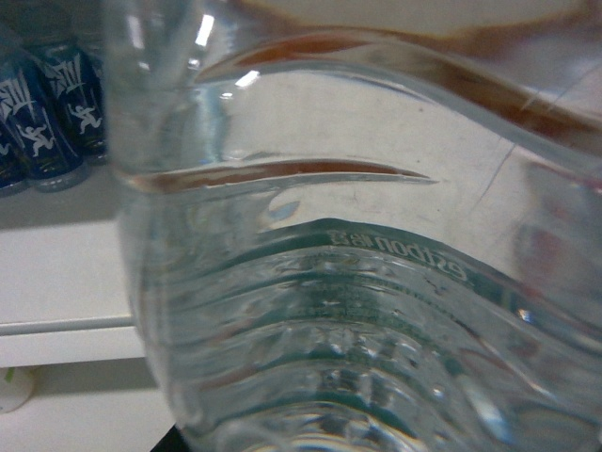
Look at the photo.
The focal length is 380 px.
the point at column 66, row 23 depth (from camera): 41.4 cm.
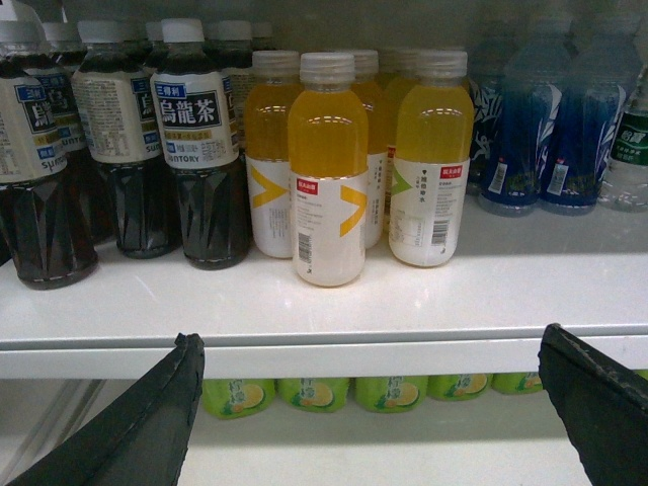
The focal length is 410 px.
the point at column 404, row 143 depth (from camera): 34.4 cm.
